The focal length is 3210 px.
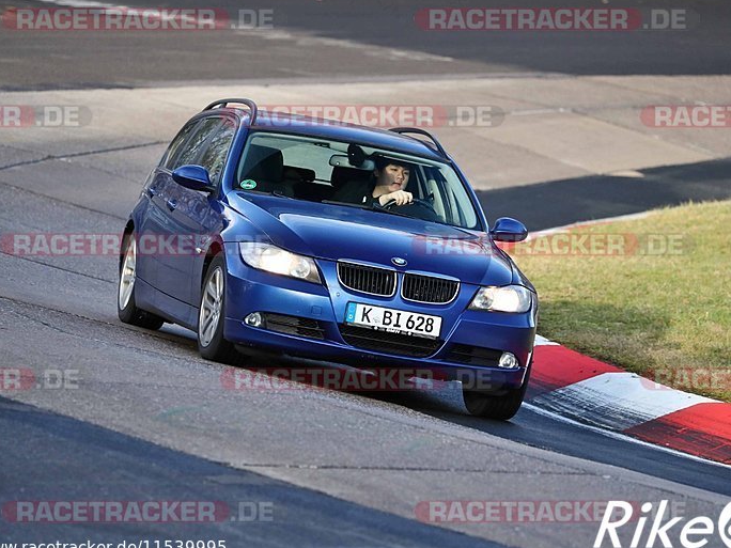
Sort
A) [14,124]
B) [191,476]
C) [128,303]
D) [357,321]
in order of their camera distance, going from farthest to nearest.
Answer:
[14,124]
[128,303]
[357,321]
[191,476]

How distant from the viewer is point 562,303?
28521 mm

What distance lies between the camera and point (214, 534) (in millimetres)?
12124

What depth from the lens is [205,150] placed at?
22.5 m

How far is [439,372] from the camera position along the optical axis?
1883 cm

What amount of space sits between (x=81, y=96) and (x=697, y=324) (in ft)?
68.3

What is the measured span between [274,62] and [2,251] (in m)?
27.6

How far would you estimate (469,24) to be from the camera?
228 ft

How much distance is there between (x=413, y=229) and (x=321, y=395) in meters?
2.88

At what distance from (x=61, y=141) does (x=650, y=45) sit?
29384 mm

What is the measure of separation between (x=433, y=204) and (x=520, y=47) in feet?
143

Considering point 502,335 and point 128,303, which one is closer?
point 502,335

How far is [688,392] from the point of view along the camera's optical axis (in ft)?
75.6

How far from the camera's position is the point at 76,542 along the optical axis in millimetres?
11771

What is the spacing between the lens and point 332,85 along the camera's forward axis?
5159cm

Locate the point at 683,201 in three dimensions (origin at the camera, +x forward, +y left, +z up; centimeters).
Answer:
(4139, -409, 94)

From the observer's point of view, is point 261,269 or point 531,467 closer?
point 531,467

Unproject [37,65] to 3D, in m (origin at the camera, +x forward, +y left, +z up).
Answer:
(49.98, 5.10, 3.24)

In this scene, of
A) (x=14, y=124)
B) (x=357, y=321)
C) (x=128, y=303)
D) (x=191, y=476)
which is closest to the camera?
(x=191, y=476)

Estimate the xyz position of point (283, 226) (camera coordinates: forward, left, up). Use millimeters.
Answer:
(18983, 483, 278)

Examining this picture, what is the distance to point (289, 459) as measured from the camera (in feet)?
46.4

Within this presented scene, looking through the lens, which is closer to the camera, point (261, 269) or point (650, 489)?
point (650, 489)

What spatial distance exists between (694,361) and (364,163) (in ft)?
13.6
